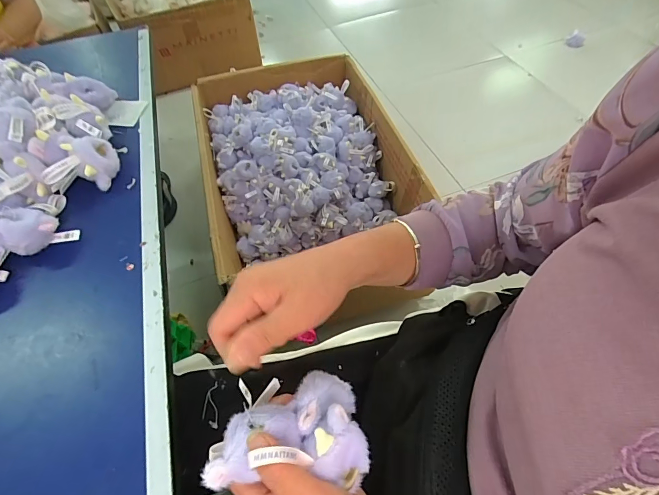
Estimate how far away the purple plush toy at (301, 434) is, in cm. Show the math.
Edges: (204, 464), (370, 464)
True size ≈ 12.6 cm
Apparent size = 370 - 204 = 166 px
Focal length ≈ 360 px
Distance from the camera = focal length × true size / apparent size = 360 × 12.6 / 166 = 27.3 cm
